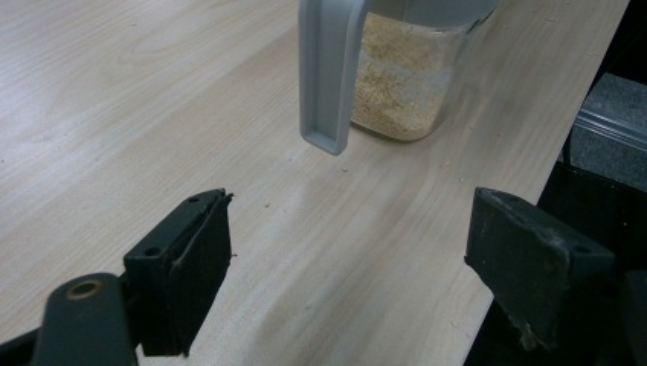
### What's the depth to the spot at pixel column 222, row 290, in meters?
Approx. 0.139 m.

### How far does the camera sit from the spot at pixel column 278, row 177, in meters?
Approx. 0.170 m.

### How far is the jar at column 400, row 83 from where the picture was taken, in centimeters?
Approx. 14.9 cm.

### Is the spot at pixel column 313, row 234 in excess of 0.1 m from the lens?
Yes.

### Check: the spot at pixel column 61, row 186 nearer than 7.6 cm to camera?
No.

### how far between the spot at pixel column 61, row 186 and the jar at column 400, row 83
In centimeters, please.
Approx. 17.4 cm.

